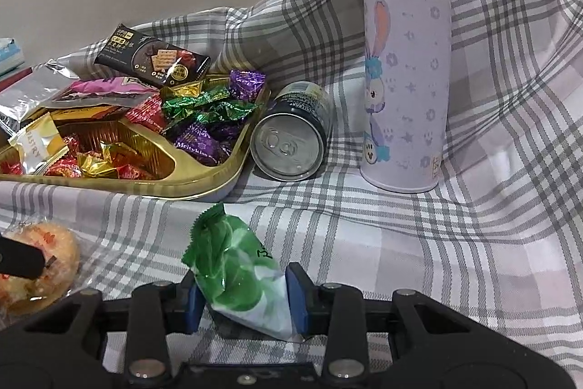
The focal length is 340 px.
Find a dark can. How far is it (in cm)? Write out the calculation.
Location: (292, 136)
Endpoints: (256, 124), (329, 137)
Apparent span = √((329 − 256)² + (137 − 124)²) = 74 px
Physical span ≈ 5.3 cm
Distance from the camera = focal length × physical span ÷ apparent span = 340 × 5.3 ÷ 74 = 24.4 cm
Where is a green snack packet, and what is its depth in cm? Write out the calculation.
Location: (236, 263)
Endpoints: (194, 222), (287, 340)
Apparent span = √((287 − 194)² + (340 − 222)²) = 150 px
Physical span ≈ 6.1 cm
Distance from the camera = focal length × physical span ÷ apparent span = 340 × 6.1 ÷ 150 = 13.8 cm
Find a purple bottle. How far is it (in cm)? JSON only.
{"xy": [406, 72], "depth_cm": 19.6}
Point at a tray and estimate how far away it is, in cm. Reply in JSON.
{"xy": [149, 188], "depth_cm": 21.4}
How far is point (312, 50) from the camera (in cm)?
32.4
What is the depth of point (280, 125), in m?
0.240
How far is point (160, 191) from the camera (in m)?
0.214
